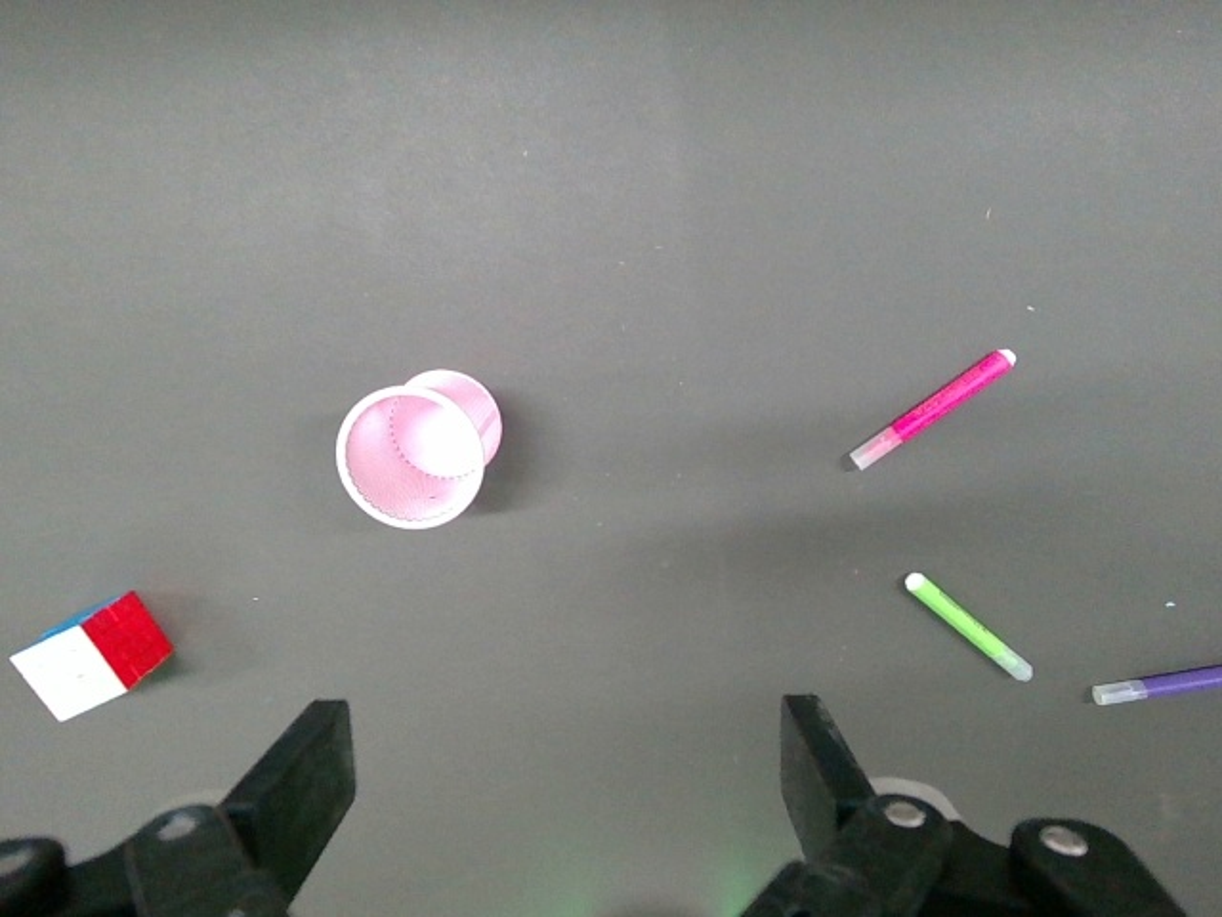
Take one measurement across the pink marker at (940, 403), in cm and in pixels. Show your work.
Physical size ≈ 13.3 cm
Endpoints: (856, 463), (1012, 353)
Apparent size = √((1012 - 856)² + (463 - 353)²) = 191 px
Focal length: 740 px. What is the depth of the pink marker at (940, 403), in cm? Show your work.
Distance = focal length · physical size / apparent size = 740 · 13.3 / 191 = 51.5 cm
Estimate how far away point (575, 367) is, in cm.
53.3
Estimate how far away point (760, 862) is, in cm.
64.6
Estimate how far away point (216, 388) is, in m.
0.537
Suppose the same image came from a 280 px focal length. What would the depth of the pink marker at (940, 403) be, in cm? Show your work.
Distance = focal length · physical size / apparent size = 280 · 13.3 / 191 = 19.5 cm
